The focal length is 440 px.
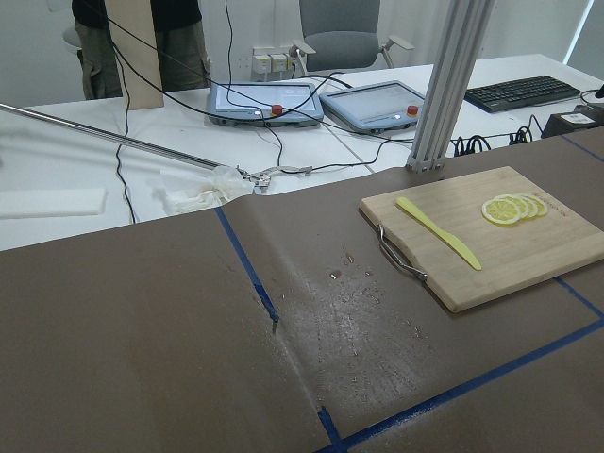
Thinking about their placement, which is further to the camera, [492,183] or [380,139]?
[380,139]

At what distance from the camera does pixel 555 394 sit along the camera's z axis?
1.565ft

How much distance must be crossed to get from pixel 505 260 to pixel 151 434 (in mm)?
497

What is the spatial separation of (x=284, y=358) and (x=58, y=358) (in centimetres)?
24.1

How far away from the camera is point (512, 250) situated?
635 mm

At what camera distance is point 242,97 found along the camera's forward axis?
3.849 ft

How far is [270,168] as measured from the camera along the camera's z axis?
0.968 meters

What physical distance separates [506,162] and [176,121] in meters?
0.777

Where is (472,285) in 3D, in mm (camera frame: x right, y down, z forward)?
(221, 74, 573)

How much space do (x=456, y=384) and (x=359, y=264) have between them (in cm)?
20.0

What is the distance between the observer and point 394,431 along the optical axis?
43.3cm

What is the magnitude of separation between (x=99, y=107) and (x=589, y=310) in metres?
1.148

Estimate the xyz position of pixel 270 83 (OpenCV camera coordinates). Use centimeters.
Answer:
(-9.2, -41.8, 126.0)

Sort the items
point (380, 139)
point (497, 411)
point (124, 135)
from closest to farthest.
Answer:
1. point (497, 411)
2. point (124, 135)
3. point (380, 139)

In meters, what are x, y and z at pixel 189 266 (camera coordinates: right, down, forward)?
(-0.150, 0.050, 0.583)

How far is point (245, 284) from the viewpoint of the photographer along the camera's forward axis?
566mm

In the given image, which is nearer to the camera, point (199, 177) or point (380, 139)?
point (199, 177)

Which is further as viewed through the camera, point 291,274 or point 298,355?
point 291,274

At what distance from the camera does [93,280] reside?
552mm

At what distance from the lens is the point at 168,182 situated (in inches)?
34.95

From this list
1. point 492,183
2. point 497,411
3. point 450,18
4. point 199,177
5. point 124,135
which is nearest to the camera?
point 497,411

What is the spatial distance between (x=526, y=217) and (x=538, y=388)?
30.3 centimetres

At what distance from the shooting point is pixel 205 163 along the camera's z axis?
912 mm
